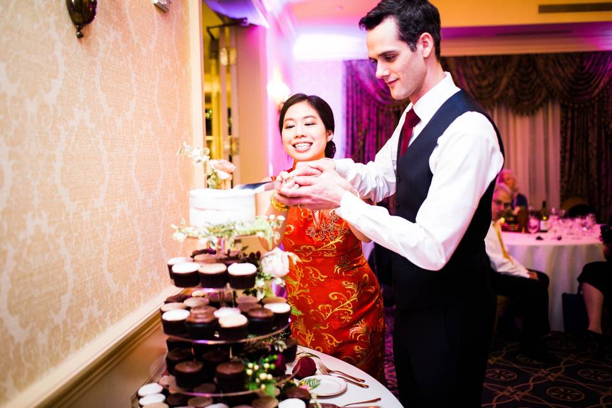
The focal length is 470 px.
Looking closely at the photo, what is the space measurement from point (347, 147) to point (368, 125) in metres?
0.51

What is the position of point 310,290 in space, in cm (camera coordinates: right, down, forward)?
(2, 39, 212)

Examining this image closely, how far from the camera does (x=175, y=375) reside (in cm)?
112

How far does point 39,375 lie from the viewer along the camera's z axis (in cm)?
110

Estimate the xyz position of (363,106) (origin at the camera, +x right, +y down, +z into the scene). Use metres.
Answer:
(0.98, -1.66, 7.96)

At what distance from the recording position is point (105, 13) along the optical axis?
140cm

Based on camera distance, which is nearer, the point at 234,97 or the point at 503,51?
the point at 234,97

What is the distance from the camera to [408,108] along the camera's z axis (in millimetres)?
1815

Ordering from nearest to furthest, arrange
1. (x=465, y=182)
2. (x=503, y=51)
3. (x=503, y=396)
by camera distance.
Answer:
(x=465, y=182)
(x=503, y=396)
(x=503, y=51)

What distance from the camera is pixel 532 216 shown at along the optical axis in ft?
18.4

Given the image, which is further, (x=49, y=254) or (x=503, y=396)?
(x=503, y=396)

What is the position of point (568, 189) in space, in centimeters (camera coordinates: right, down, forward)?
(438, -25, 782)

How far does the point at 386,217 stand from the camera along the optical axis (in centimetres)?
145

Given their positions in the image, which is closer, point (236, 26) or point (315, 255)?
point (315, 255)

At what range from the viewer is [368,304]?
2.11 meters

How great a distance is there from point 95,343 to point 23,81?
725 mm

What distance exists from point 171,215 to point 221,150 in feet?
9.49

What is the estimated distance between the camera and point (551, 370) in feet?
12.2

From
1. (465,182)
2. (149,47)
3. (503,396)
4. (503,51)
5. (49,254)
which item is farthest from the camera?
(503,51)

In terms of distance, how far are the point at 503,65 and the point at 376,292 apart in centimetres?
674

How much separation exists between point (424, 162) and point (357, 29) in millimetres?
6125

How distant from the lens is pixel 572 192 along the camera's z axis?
7.81 metres

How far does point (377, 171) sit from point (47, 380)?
1.45 m
